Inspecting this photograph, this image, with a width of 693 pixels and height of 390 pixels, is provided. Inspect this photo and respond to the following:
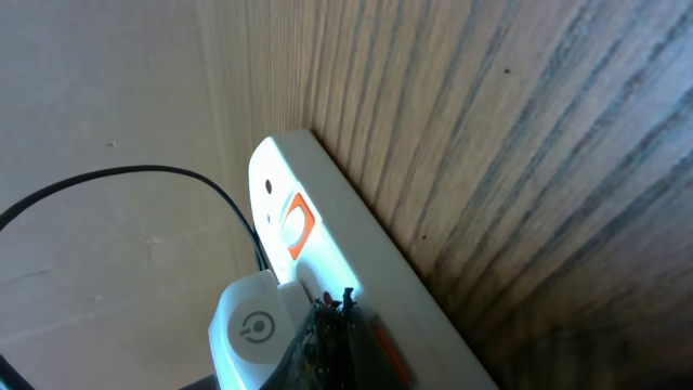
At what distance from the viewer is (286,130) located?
183mm

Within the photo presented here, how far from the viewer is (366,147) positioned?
0.12 m

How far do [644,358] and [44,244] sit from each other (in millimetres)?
584

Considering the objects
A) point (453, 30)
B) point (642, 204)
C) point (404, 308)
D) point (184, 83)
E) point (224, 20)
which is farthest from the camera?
point (184, 83)

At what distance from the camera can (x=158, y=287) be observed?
61.6cm

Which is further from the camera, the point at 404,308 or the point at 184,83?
the point at 184,83

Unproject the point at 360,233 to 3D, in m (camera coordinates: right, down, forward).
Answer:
(0.005, 0.013, 0.113)

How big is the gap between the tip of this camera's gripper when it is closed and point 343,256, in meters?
0.02

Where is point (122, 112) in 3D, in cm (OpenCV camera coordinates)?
(-23.7, -8.8, 37.5)

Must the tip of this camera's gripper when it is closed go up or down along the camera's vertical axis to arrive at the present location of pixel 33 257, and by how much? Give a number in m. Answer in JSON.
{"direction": "down", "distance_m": 0.048}

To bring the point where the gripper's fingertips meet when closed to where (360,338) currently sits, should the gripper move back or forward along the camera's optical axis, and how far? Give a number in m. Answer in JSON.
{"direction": "back", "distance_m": 0.024}

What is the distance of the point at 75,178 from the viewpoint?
402 mm

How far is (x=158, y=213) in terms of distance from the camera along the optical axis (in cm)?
49.8

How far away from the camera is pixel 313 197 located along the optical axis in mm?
121

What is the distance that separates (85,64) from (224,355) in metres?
0.35

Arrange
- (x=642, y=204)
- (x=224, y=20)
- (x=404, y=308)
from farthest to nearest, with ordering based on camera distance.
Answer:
(x=224, y=20)
(x=404, y=308)
(x=642, y=204)

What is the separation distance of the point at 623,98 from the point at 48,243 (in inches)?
22.97

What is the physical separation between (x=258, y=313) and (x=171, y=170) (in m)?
0.41

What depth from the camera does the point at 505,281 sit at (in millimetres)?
76

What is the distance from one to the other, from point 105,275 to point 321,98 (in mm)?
560

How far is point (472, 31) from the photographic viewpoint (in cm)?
6.8

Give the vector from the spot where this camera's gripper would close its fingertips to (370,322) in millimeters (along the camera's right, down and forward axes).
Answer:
(8, 0, 1)

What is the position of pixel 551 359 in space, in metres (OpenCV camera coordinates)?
(0.042, 0.033, 0.070)

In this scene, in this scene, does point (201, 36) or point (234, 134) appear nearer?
point (234, 134)

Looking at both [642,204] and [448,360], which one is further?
[448,360]

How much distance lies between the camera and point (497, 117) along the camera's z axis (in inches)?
2.70

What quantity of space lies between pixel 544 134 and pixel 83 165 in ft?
1.55
